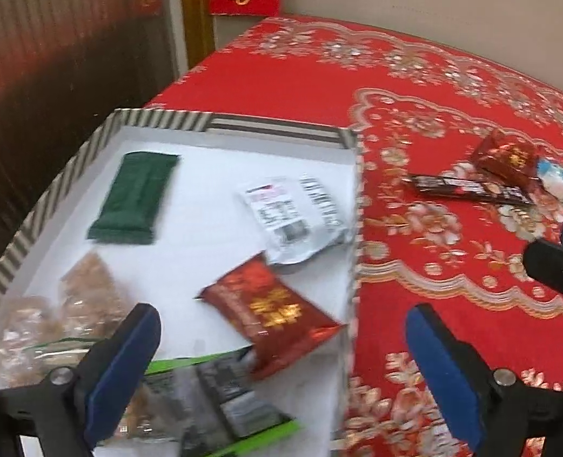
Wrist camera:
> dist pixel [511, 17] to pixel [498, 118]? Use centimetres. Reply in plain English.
Straight line: 33.7 cm.
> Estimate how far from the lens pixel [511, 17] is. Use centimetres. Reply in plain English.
Maybe 44.9 cm.
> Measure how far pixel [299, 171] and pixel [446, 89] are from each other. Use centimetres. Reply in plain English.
It's about 29.9 cm.
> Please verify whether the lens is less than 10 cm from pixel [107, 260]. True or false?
false
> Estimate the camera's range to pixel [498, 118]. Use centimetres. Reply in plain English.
Roughly 36.7 cm from the viewpoint.
